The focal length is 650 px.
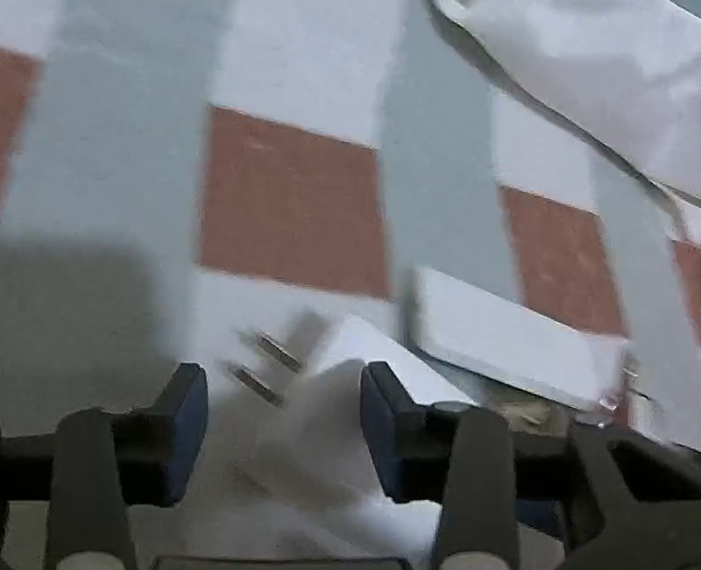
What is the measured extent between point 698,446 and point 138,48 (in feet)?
1.003

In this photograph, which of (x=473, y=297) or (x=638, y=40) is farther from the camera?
(x=638, y=40)

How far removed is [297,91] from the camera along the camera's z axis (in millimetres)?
248

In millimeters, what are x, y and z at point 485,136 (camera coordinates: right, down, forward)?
(64, -68, 294)

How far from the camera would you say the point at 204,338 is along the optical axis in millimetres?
192

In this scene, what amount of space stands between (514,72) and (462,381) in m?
0.150

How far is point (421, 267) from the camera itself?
24.5 cm

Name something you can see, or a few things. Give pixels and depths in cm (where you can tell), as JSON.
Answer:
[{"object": "slab", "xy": [506, 335], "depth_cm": 23.6}, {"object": "charger", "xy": [341, 378]}]

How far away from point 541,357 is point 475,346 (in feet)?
0.106

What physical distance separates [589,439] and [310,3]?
8.24 inches

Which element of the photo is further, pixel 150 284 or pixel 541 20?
pixel 541 20

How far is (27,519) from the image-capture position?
14.0 cm

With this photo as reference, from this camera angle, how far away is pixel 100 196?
19.4 cm

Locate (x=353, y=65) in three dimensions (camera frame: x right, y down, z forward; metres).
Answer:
(0.002, -0.090, 0.260)

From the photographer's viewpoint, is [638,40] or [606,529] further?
[638,40]

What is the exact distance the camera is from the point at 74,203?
189mm

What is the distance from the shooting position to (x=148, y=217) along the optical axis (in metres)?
0.200

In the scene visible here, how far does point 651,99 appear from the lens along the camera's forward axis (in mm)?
297
